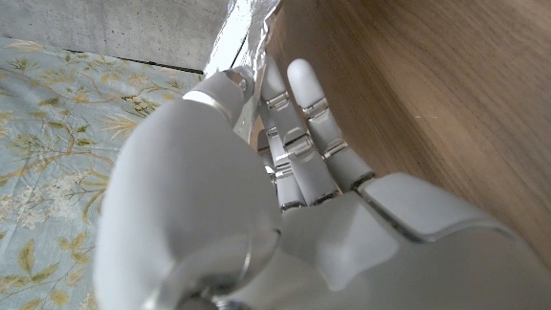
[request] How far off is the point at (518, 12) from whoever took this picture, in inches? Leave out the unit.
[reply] 7.7
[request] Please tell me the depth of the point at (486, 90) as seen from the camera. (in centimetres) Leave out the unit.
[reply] 21.1
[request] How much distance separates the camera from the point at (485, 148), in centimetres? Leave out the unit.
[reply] 20.8
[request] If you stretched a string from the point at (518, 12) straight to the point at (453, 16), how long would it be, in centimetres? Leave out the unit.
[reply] 5.2
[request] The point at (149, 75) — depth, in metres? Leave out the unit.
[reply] 0.790
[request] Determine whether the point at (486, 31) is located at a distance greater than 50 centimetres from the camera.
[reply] no
